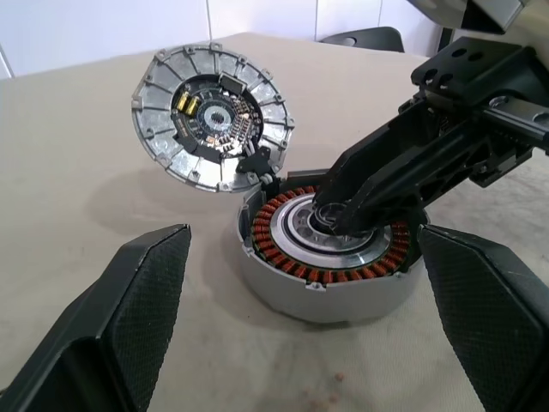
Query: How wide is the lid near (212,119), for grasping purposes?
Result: Roughly 8.8 centimetres
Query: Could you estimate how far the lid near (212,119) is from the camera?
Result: Roughly 19.5 centimetres
